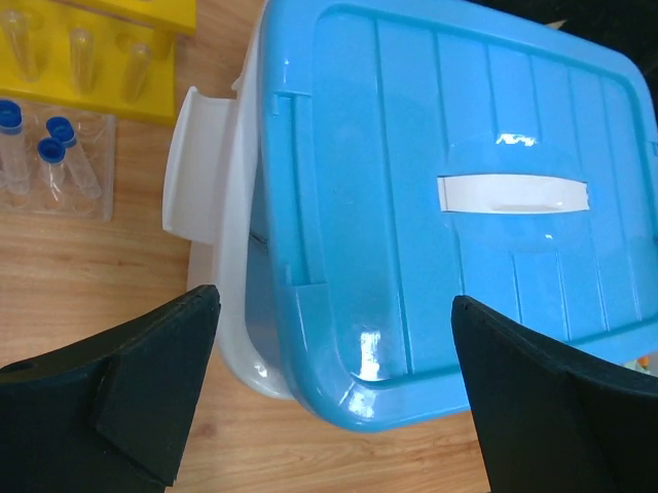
Which is nearer to the fingertips of the gripper, the yellow holed tube rack at (60,41) or the blue lid at (394,100)? -> the blue lid
How big is the sideways gap from the hand to the blue-capped test tube at (60,128), and which way? No need to be exact. -> 17 cm to the left
how far in front of the tool tip is the blue cap at (51,149), along the approach
No need to be exact. -> 11 cm
Give the lateral move that would center the gripper on the blue cap at (51,149). No need to be exact. -> 17 cm to the left
how far forward must the claw go to be level with the blue-capped test tube at (60,128)
No need to be exact. -> 12 cm
